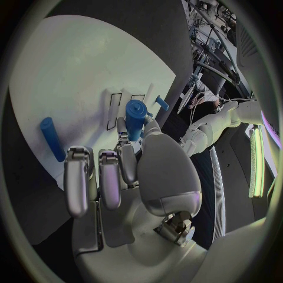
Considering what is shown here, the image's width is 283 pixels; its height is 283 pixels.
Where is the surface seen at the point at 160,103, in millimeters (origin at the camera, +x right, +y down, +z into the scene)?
(62, -90, 222)

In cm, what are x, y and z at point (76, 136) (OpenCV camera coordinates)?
(-9.2, -0.6, 9.5)

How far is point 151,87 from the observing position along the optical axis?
0.176 metres

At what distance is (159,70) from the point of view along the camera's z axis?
0.156 meters

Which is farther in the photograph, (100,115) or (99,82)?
(100,115)

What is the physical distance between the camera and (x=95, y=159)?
0.548 ft

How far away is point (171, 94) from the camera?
35.2 centimetres

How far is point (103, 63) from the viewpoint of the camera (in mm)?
69

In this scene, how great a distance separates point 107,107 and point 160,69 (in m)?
0.146

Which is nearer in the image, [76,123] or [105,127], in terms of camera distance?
[76,123]

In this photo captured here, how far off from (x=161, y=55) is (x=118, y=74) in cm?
11.1

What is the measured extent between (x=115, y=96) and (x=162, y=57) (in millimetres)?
137

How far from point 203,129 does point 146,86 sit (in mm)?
309

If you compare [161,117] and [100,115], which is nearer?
[100,115]

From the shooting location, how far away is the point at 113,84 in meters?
0.098

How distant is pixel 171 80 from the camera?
0.246 meters

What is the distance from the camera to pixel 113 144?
7.95 inches

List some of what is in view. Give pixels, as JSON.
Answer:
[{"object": "blue peg", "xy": [53, 138]}, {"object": "short blue cylinder", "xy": [136, 118]}]
